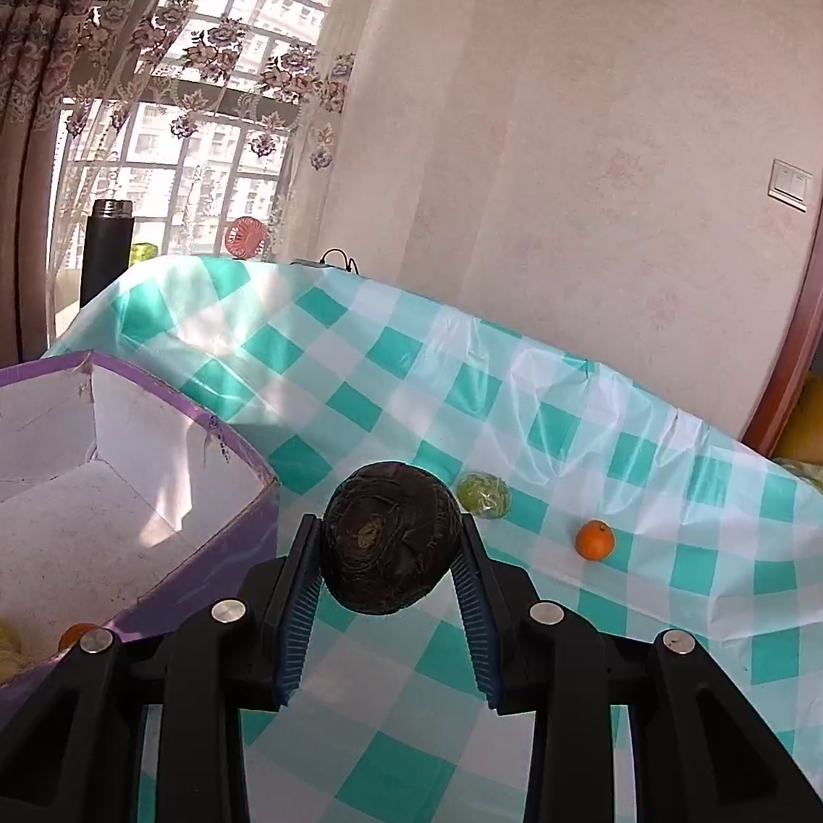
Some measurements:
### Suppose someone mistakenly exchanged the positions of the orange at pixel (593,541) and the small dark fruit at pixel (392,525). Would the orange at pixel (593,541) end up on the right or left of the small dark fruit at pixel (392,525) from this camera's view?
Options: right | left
left

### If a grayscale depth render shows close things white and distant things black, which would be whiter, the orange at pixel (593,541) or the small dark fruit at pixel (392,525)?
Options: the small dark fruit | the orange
the small dark fruit

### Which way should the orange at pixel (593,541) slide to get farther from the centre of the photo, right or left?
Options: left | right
right

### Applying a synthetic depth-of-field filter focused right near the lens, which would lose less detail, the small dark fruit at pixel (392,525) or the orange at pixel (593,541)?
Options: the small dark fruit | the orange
the small dark fruit

